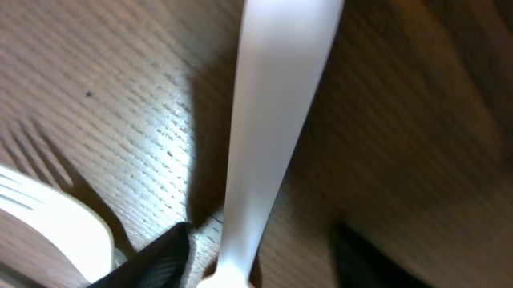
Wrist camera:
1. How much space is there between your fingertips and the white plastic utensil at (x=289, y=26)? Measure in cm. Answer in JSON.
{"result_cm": 7.1}
